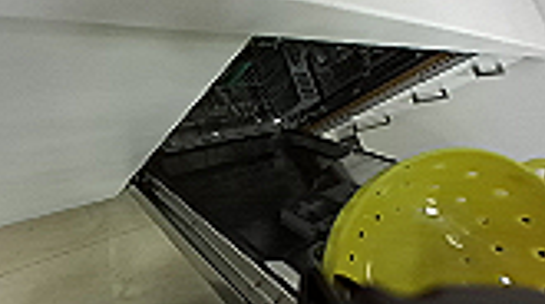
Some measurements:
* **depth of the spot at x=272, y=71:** 94.8 cm
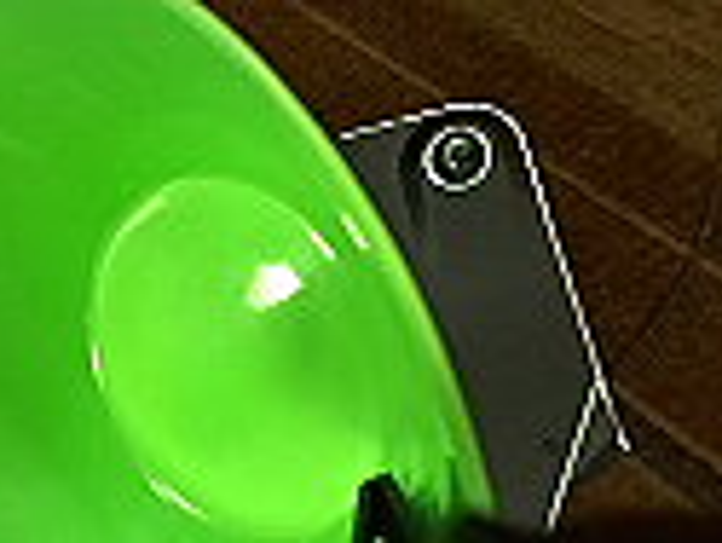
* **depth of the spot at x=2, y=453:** 16.0 cm
